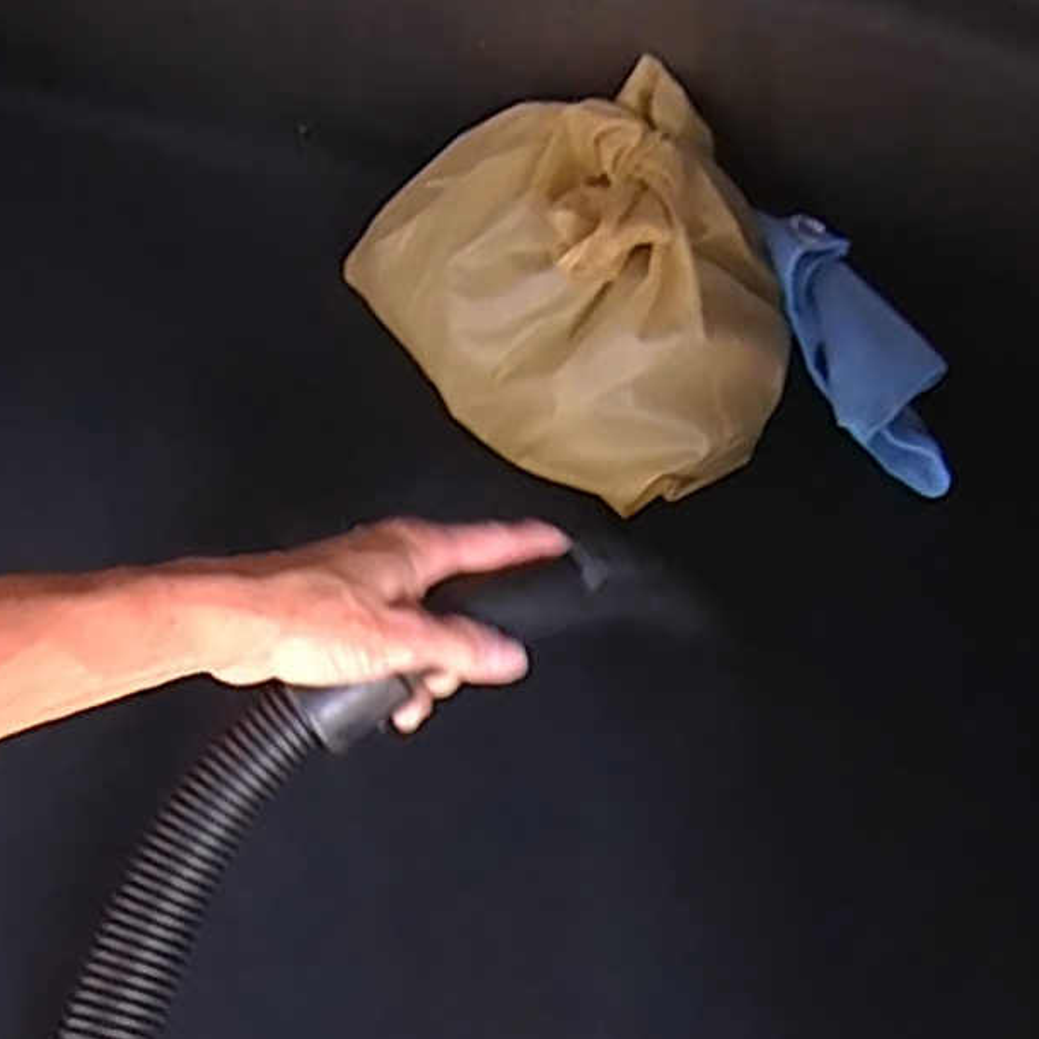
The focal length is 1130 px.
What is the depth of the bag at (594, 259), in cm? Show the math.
Opposite edges: (484, 120), (681, 499)
True size: about 25.4 cm
Apparent size = sqrt((681 - 484)^2 + (499 - 120)^2) = 427 px
Depth = focal length * true size / apparent size = 1130 * 25.4 / 427 = 67.2 cm
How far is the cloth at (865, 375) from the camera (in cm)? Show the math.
Opposite edges: (764, 244), (949, 468)
True size: about 18.0 cm
Apparent size = sqrt((949 - 764)^2 + (468 - 244)^2) = 291 px
Depth = focal length * true size / apparent size = 1130 * 18.0 / 291 = 69.9 cm
